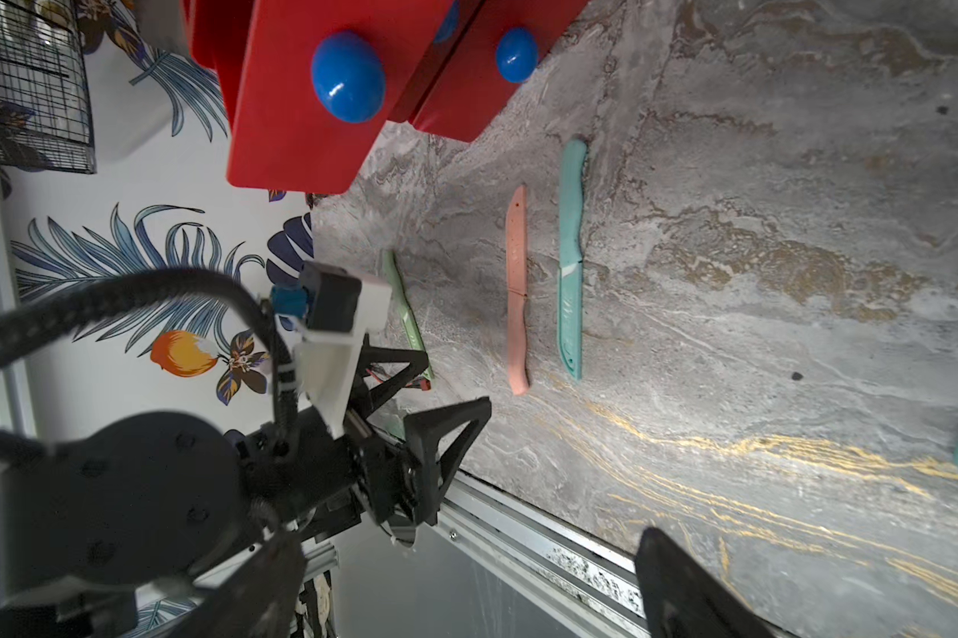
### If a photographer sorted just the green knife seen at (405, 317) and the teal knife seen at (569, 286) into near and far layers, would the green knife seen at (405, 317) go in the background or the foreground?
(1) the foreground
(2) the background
2

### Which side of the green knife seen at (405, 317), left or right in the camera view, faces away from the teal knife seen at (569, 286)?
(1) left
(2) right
1

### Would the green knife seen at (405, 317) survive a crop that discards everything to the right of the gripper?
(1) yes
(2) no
1

